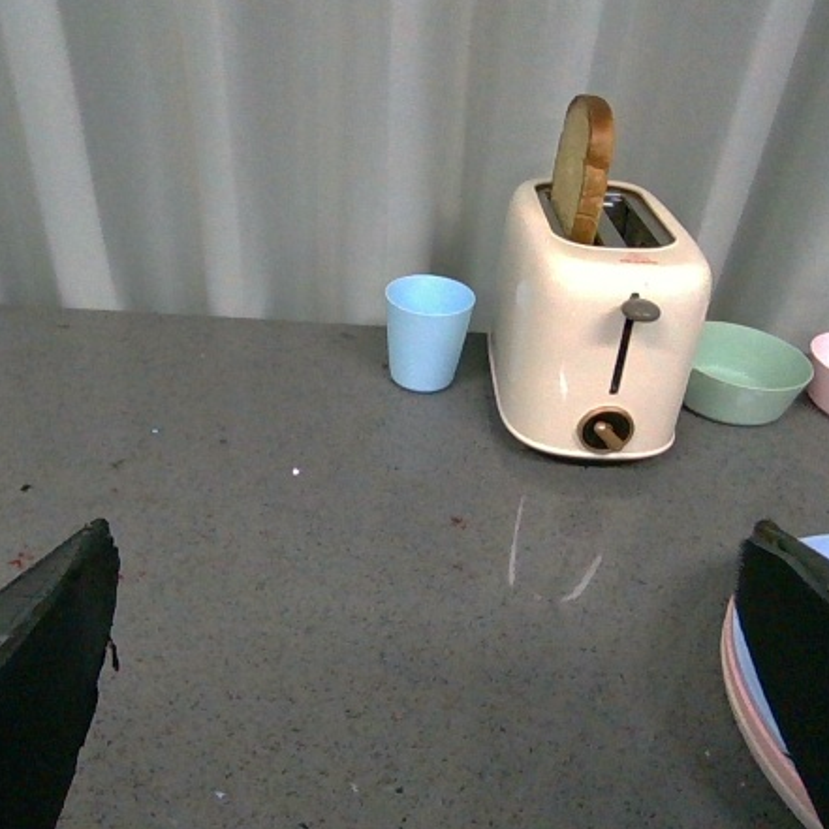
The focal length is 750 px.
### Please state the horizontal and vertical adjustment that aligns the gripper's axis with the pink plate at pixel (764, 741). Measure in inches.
right: 7.3 in; down: 9.9 in

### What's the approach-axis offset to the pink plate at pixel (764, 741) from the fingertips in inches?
5.7 in

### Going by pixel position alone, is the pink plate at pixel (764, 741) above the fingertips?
no

